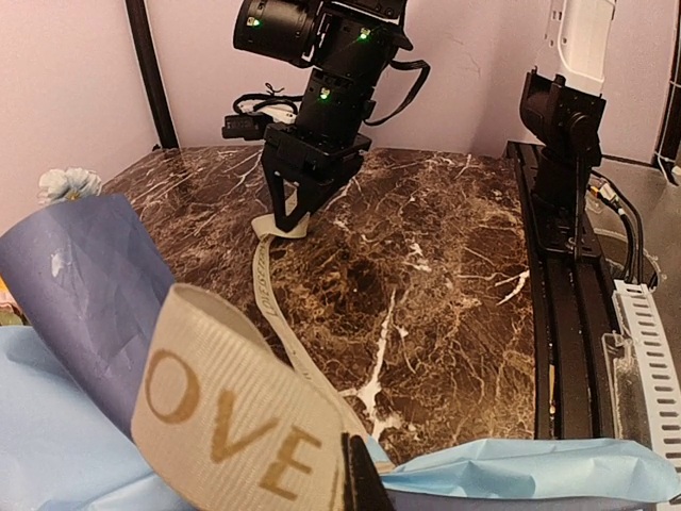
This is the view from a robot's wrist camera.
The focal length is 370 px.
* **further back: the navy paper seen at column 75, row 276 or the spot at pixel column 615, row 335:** the spot at pixel column 615, row 335
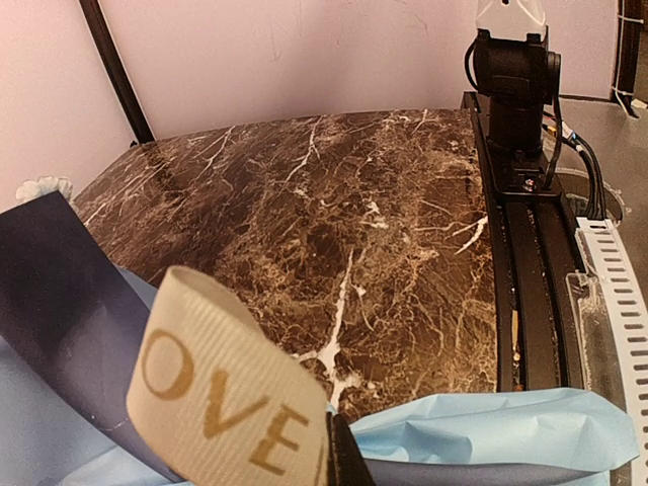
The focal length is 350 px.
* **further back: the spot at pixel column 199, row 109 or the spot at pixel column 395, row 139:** the spot at pixel column 199, row 109
